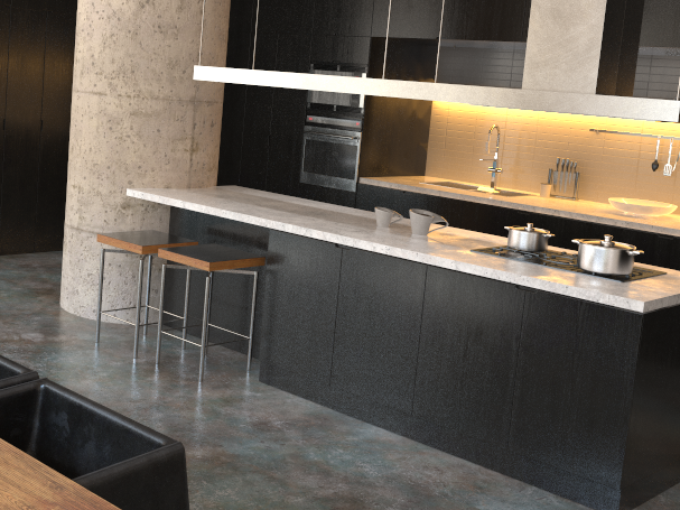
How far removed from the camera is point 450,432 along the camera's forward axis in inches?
196

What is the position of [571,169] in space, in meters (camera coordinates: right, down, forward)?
(1.91, -0.71, 8.41)

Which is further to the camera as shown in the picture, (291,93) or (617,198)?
(291,93)

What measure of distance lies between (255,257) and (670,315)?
2.35m

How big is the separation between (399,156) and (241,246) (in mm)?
3204

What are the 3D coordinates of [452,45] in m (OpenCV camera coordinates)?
(1.00, -1.89, 8.97)

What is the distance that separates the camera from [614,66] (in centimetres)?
475

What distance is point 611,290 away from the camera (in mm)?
4463

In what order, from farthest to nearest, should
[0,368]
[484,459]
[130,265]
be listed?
1. [130,265]
2. [484,459]
3. [0,368]

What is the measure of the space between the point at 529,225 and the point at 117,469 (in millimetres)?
3244

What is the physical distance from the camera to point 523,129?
28.9 feet

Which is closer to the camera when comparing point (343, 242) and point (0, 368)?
point (0, 368)

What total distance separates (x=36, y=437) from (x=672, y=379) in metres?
2.90

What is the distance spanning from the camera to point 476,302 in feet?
15.8

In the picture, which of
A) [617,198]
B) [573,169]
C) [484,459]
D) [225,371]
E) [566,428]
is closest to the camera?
[566,428]

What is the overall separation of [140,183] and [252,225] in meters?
0.93

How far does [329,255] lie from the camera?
5.37 metres

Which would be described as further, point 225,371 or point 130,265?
point 130,265

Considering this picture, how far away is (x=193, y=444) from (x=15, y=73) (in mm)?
4885

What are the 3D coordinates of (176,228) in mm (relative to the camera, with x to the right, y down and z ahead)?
(-1109, -181, 6676)

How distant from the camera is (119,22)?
6.42 meters

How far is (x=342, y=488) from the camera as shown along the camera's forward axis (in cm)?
443

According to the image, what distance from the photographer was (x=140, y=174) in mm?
6581
